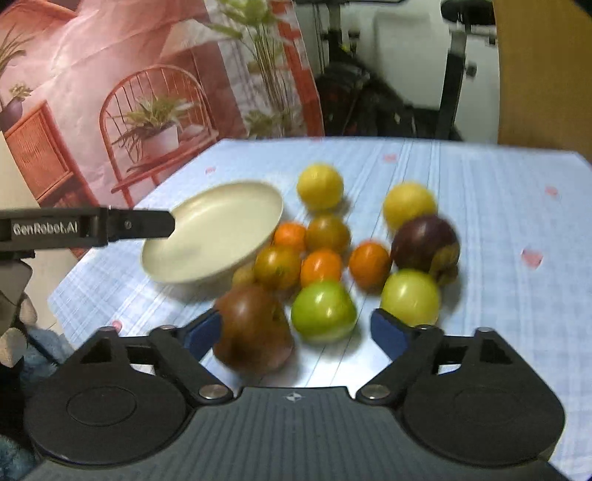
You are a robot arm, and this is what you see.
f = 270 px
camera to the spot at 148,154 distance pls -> 84.7 centimetres.
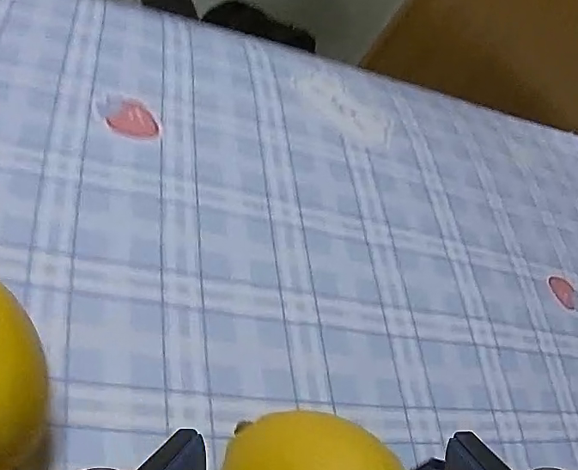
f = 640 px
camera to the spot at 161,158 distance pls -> 26.4 centimetres.
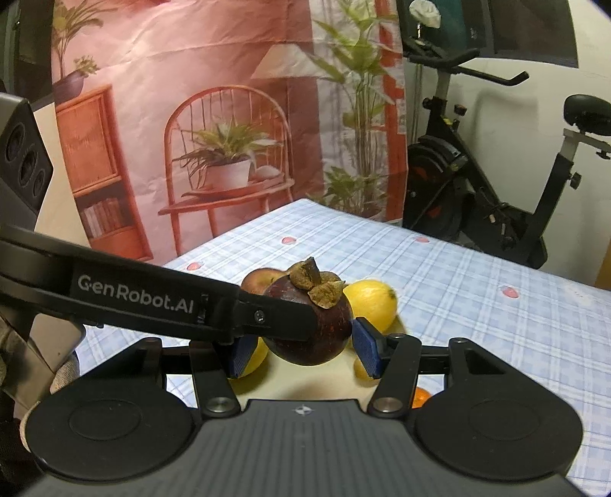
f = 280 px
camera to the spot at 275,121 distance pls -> 83.0 centimetres.
